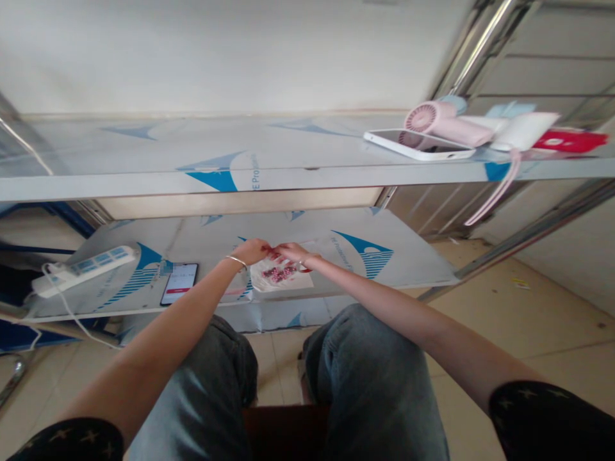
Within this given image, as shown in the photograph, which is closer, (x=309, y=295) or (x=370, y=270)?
(x=309, y=295)

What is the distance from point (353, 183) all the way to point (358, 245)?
1.697 ft

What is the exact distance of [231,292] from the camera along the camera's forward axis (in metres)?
0.528

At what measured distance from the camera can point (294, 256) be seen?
427 mm

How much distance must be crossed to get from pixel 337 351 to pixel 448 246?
4.895 ft

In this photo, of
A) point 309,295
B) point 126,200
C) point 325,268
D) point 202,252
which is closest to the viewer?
point 325,268

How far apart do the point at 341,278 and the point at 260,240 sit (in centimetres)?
19.0

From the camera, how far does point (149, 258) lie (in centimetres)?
58.0

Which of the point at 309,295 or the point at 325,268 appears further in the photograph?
the point at 309,295

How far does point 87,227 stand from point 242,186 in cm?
85.9

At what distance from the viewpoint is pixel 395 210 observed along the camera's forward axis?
1402mm

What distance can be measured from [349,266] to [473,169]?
44.4 centimetres

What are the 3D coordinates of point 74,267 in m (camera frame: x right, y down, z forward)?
(-0.665, 0.140, 0.484)

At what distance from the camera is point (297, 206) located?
2.944 ft

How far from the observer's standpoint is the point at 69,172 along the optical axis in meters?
0.425

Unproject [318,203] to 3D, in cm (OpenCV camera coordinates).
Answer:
(4.3, -15.7, 92.2)

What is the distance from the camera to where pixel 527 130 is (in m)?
0.328

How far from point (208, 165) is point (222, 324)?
1.047ft

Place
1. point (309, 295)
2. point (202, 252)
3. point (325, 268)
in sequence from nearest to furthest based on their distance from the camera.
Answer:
point (325, 268) < point (309, 295) < point (202, 252)

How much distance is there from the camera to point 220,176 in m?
0.208

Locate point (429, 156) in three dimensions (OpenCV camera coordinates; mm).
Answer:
(144, -119, 277)

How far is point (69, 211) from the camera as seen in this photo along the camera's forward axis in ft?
1.944
